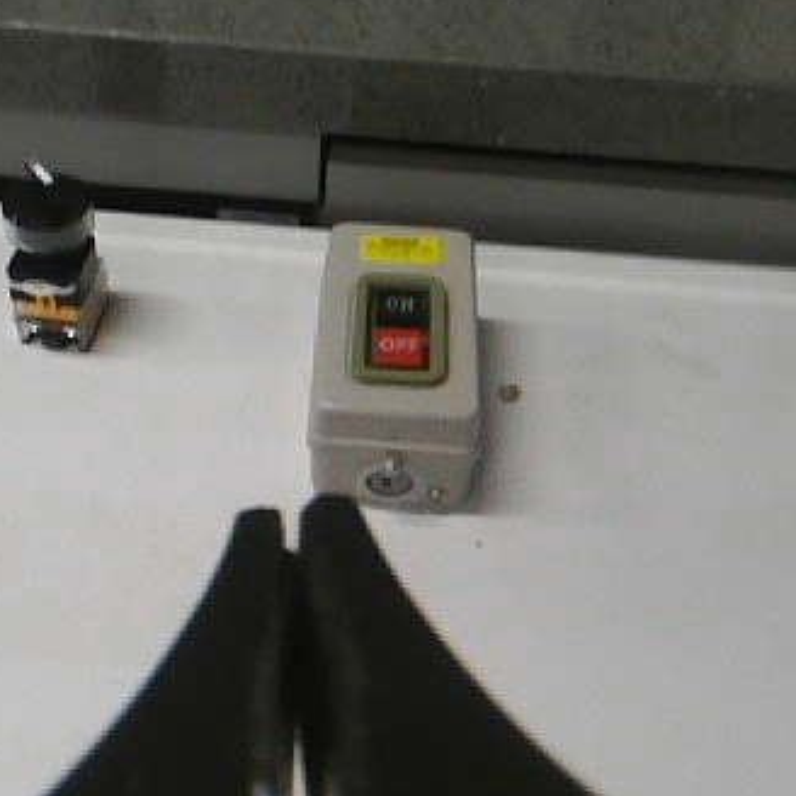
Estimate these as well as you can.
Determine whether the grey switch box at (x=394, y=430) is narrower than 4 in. yep
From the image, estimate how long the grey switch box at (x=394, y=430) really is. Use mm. 107 mm
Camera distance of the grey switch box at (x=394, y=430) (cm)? 39.8 cm
